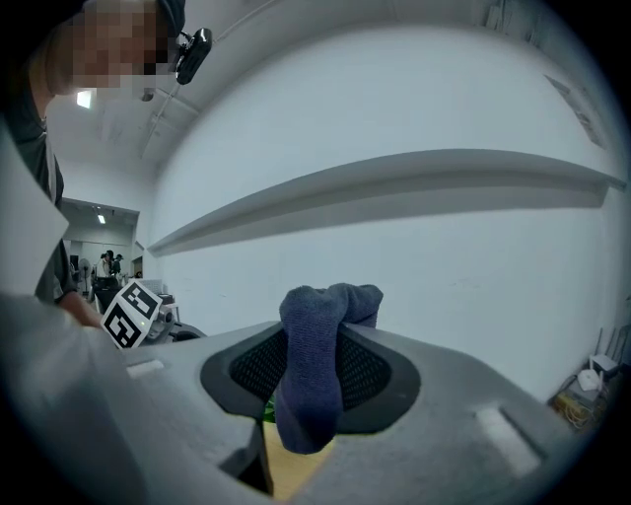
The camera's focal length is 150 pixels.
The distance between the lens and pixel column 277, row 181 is 523 mm.
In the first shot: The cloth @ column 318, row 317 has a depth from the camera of 86 mm.
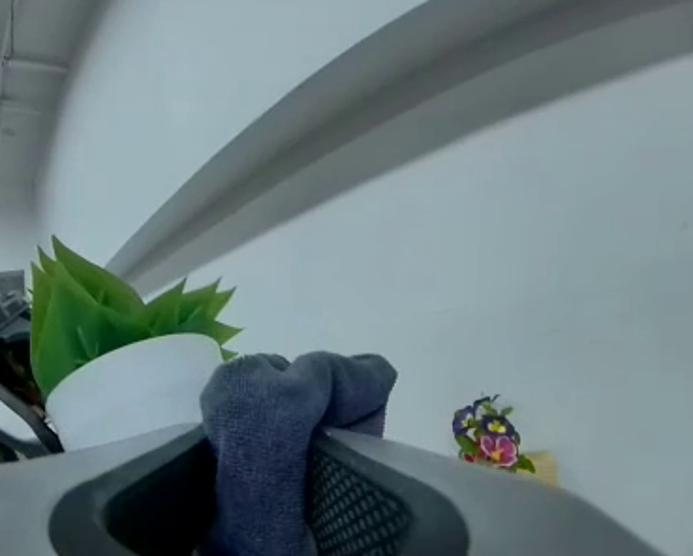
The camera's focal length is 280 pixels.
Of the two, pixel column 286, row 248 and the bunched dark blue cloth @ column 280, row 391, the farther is pixel column 286, row 248.
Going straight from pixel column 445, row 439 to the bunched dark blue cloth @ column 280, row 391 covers 593 mm.
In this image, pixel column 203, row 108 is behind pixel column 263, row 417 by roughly 437 mm.
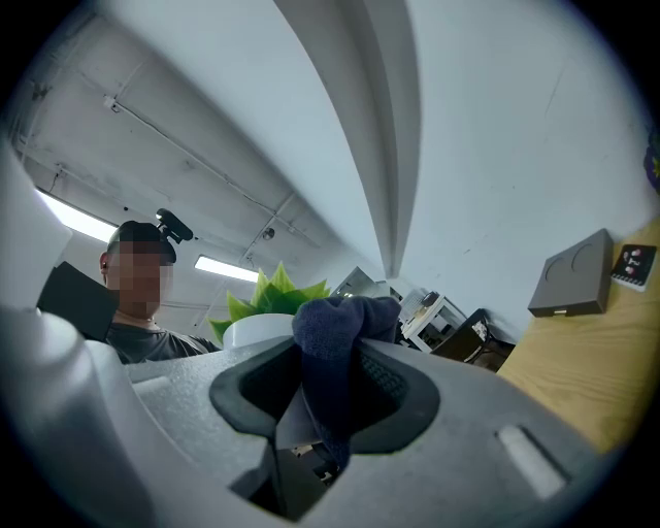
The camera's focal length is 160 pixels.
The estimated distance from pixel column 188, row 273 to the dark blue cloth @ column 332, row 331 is 2801 mm.
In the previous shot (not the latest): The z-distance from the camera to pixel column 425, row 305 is 544 mm.
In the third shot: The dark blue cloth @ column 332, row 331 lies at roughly 88 mm from the camera.
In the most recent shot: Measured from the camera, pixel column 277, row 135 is 710 mm away.
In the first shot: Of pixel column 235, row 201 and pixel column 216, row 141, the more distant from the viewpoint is pixel column 216, row 141.
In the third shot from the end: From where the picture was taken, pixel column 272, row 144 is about 556 mm away.
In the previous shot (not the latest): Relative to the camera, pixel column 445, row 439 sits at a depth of 550 mm.
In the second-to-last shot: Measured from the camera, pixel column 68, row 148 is 992 mm away.
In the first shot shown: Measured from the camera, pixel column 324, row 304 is 90 mm away.
